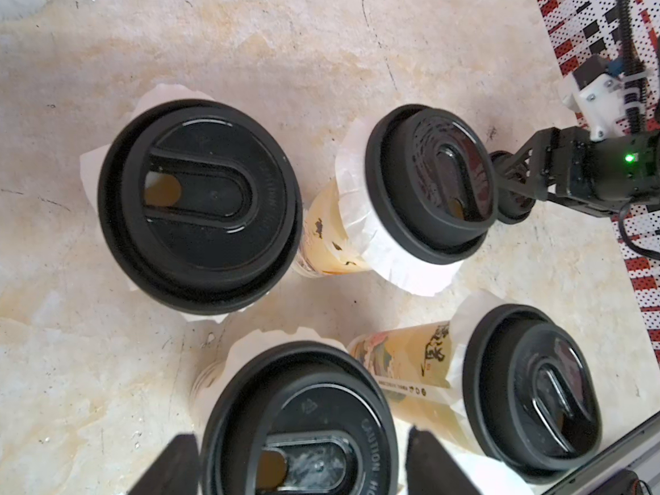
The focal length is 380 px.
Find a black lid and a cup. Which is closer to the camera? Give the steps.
Black lid: at (206, 252), depth ≈ 15.3 cm
Cup: at (486, 375), depth ≈ 20.6 cm
Comparison: 15.3 < 20.6
Closer: black lid
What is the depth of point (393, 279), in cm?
20.3
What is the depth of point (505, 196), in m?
0.476
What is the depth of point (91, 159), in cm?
16.7
